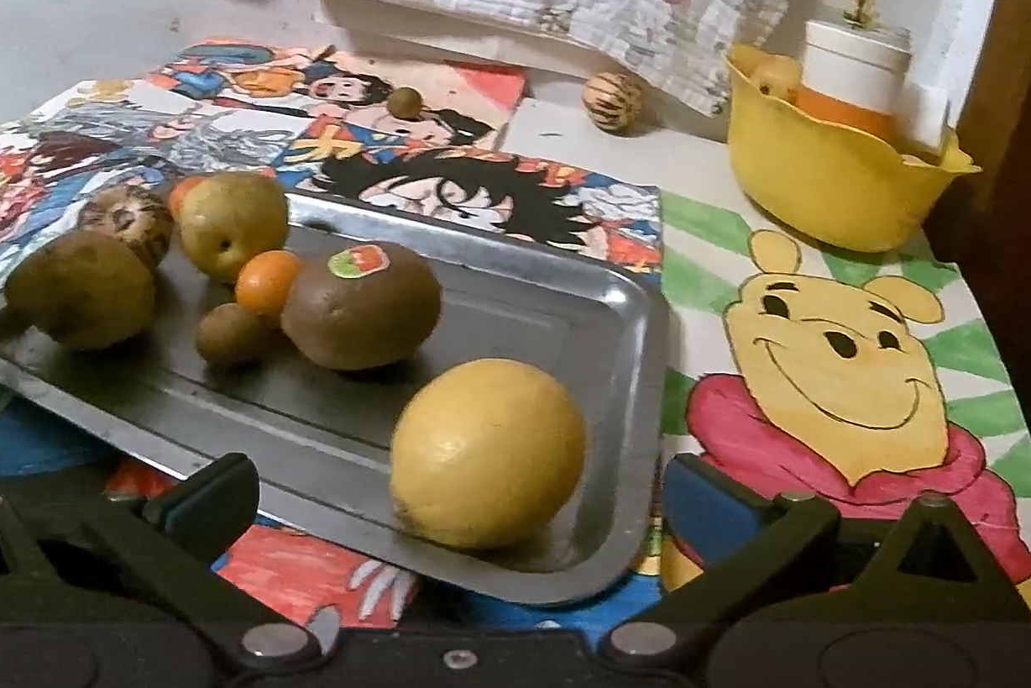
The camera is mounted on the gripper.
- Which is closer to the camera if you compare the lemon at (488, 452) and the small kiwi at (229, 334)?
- The lemon.
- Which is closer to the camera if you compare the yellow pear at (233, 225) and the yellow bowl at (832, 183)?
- The yellow pear.
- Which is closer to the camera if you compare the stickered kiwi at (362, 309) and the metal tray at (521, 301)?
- The stickered kiwi.
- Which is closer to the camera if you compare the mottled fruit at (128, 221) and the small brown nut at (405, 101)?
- The mottled fruit.
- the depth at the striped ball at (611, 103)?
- 50.2 cm.
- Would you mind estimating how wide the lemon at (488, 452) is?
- 5.8 cm.
